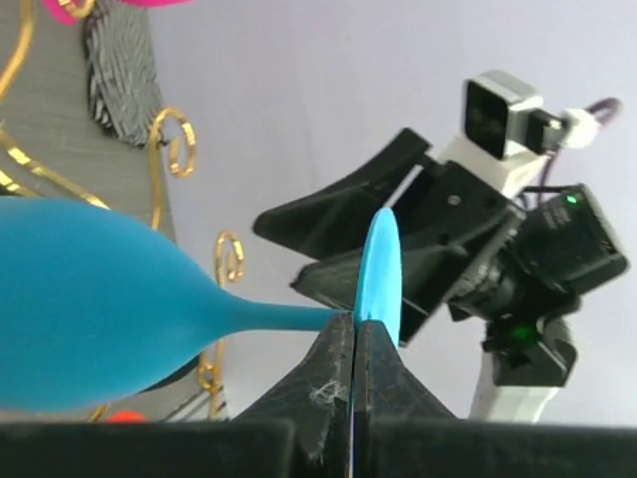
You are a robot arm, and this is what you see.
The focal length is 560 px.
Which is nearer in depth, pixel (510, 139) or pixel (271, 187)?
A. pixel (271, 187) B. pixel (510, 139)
B.

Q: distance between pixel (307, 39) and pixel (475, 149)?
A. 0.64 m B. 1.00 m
A.

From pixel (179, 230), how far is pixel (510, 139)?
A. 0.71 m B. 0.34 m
A.

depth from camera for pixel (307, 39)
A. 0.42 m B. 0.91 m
B.

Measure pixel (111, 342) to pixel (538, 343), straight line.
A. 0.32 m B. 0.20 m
A.

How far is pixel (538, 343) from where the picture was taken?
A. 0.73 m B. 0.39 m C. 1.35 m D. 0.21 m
B.

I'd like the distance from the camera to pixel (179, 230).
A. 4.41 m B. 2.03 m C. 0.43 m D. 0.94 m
D.

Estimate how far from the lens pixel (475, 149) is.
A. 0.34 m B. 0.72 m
A.

